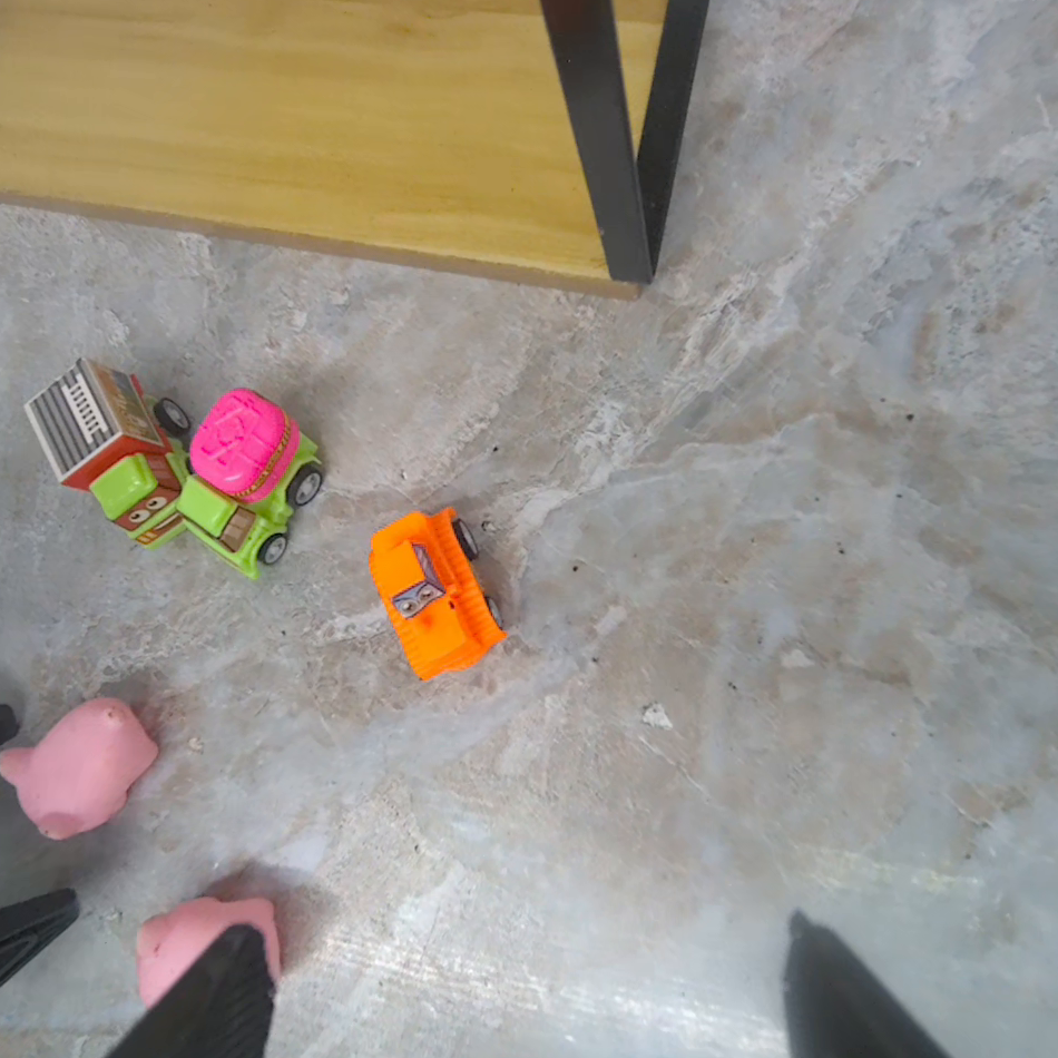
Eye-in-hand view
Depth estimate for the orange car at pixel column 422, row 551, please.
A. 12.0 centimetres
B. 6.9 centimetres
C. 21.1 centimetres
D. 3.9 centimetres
C. 21.1 centimetres
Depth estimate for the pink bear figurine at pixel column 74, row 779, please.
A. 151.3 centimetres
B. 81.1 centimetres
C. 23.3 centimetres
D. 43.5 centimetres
C. 23.3 centimetres
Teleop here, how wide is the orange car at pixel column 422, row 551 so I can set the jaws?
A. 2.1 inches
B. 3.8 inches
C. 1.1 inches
C. 1.1 inches
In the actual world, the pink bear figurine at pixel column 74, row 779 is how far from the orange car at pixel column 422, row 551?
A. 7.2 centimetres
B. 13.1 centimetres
B. 13.1 centimetres
